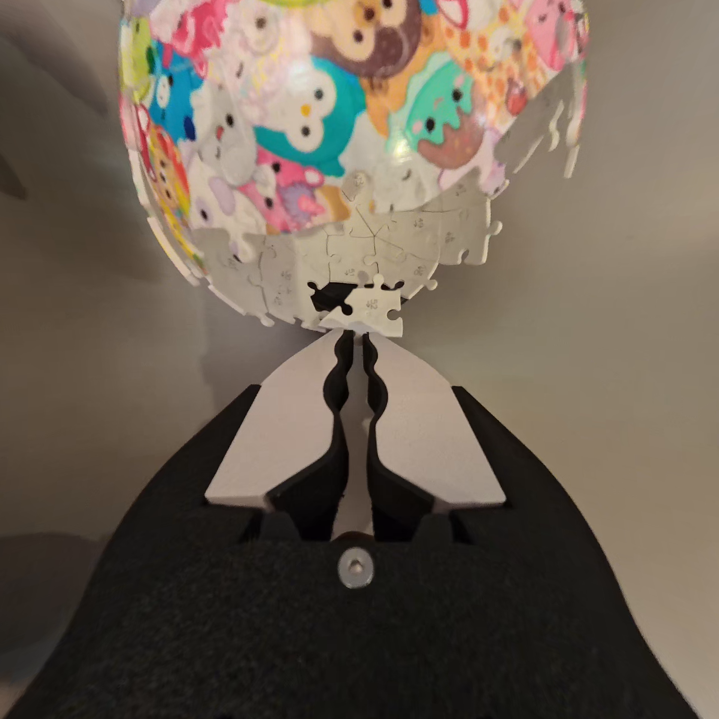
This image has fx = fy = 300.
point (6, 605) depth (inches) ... 7.5
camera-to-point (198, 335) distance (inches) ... 7.0
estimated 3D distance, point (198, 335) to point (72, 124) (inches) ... 5.3
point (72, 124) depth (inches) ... 6.6
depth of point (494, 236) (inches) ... 6.9
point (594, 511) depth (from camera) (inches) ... 7.4
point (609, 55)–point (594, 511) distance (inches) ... 10.4
